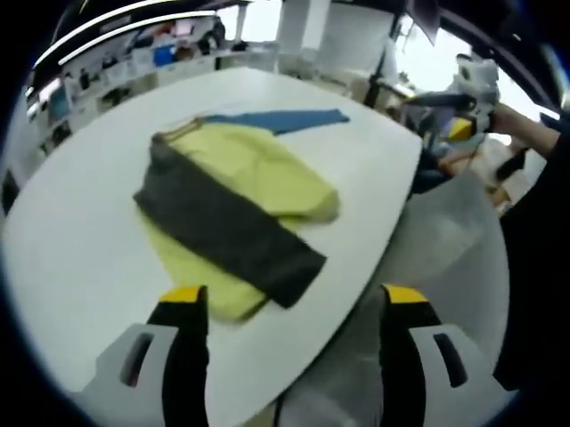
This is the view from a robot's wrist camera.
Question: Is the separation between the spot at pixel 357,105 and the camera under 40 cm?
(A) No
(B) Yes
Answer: (A) No

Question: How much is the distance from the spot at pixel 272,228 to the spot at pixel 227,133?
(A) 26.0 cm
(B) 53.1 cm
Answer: (A) 26.0 cm

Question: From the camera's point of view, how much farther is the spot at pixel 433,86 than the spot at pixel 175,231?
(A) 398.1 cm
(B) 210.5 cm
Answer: (B) 210.5 cm

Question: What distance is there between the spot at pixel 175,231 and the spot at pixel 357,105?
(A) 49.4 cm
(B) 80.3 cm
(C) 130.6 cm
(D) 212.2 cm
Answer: (B) 80.3 cm

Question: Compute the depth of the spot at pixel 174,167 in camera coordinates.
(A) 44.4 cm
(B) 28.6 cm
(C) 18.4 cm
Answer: (B) 28.6 cm

